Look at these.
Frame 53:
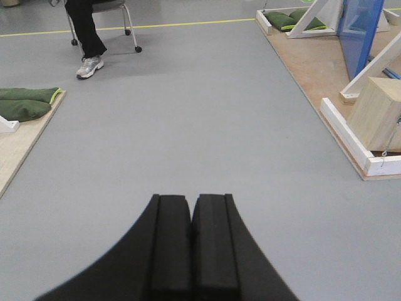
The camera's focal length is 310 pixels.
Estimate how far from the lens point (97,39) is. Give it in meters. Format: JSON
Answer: {"value_m": 2.33}
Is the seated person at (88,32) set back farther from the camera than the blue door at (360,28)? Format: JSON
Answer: {"value": true}
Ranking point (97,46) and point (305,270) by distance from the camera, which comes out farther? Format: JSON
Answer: {"value": "point (97,46)"}
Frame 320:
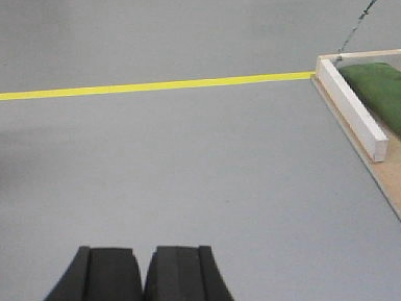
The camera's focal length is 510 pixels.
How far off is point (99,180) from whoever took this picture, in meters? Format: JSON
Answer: {"value_m": 1.52}
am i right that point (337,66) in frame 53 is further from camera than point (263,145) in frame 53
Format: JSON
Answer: {"value": true}
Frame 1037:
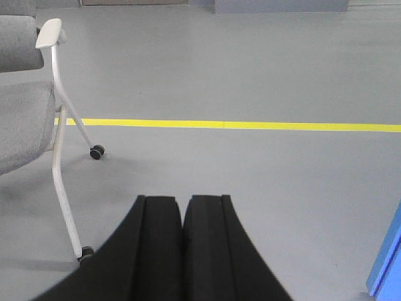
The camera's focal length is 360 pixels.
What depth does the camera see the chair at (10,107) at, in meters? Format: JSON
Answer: {"value_m": 1.04}
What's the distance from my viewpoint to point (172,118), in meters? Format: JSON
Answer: {"value_m": 1.73}
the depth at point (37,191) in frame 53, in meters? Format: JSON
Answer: {"value_m": 1.40}
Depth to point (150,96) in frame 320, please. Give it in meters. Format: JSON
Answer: {"value_m": 1.91}
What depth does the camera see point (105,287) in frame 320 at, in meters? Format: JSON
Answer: {"value_m": 0.14}
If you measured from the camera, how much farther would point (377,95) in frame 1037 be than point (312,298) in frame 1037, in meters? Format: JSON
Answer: {"value_m": 0.77}
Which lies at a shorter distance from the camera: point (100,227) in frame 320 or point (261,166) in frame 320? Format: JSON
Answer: {"value": "point (100,227) in frame 320"}
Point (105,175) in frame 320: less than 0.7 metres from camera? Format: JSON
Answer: {"value": false}
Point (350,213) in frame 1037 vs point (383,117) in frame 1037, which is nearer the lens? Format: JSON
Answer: {"value": "point (350,213) in frame 1037"}
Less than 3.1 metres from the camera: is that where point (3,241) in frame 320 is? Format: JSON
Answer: {"value": true}
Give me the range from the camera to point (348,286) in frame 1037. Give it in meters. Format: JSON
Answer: {"value_m": 1.05}
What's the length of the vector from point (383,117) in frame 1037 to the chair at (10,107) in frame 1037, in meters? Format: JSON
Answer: {"value_m": 1.50}
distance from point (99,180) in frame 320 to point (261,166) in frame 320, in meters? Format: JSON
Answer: {"value_m": 0.48}
